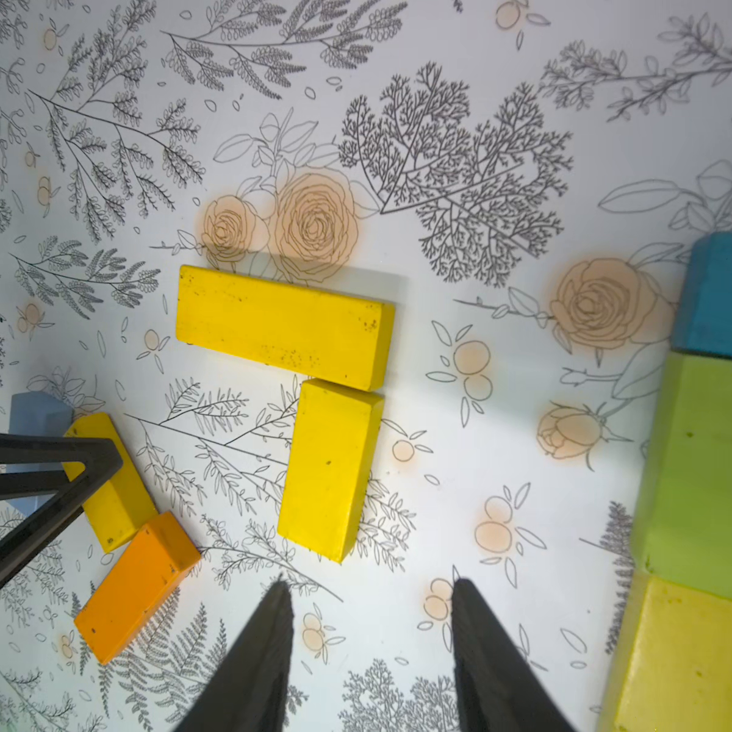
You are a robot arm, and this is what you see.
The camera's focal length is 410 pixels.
From the tips of the fingers, how far forward along the approach axis is the pale yellow block near [691, 636]?
1.0 centimetres
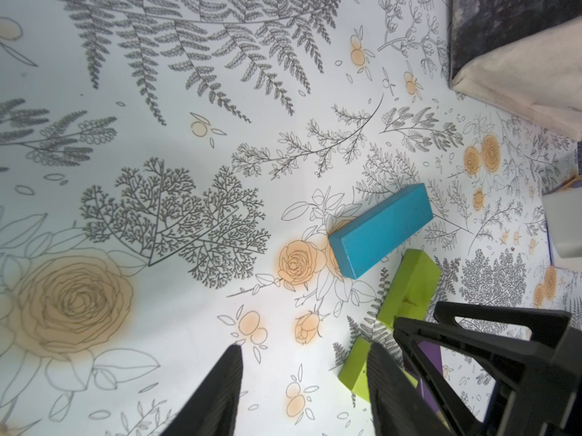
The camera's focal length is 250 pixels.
From the tips of the fingers, how far forward along the approach axis is the lime green block near [415, 282]?
8.1 centimetres
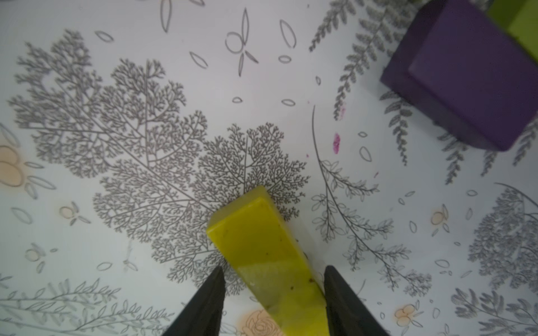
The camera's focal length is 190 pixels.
From the tips of the fingers, how far forward along the approach axis is the purple block near [460, 70]?
1.5 centimetres
